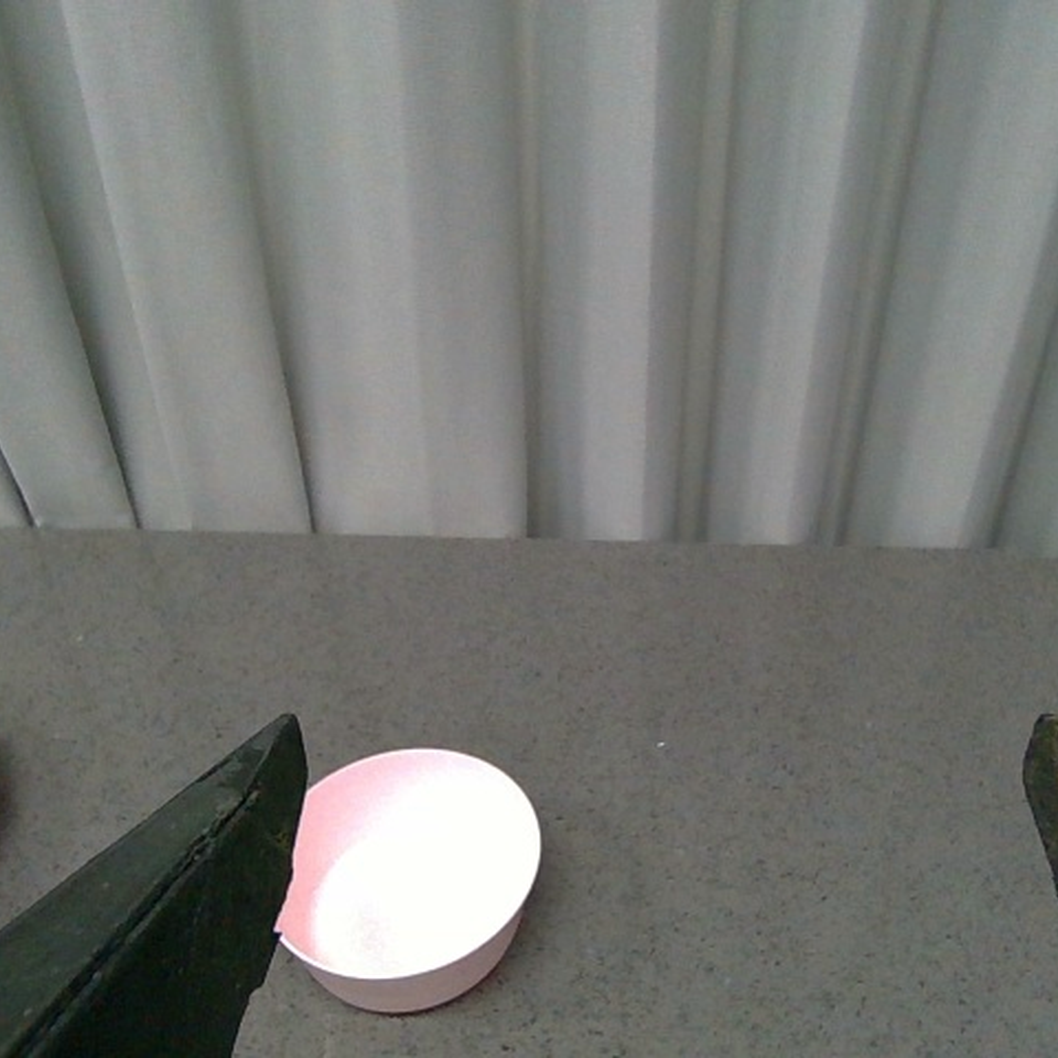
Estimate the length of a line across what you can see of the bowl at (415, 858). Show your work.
True size ≈ 12.2 cm
Edge pixels: (381, 1010), (439, 750)
Apparent size = √((439 − 381)² + (1010 − 750)²) = 266 px
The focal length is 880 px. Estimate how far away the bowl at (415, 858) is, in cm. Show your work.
Distance from the camera = focal length × true size / apparent size = 880 × 12.2 / 266 = 40.4 cm
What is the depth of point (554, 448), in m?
0.70
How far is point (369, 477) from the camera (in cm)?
69.6
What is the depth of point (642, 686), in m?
0.55
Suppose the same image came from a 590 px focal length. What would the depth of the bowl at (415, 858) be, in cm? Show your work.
Distance from the camera = focal length × true size / apparent size = 590 × 12.2 / 266 = 27.1 cm
